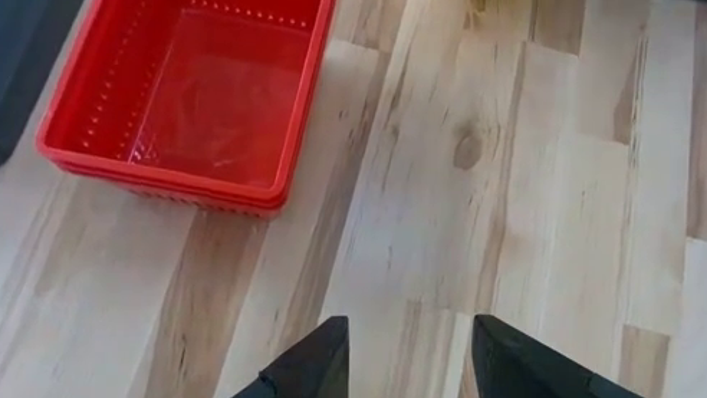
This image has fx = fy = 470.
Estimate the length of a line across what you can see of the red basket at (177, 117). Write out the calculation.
Actual size ≈ 11.4 cm
Edge pixels: (70, 54), (306, 111)
Apparent size = √((306 − 70)² + (111 − 54)²) = 243 px
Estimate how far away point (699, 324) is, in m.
0.297
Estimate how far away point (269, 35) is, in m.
0.306
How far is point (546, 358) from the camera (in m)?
0.082
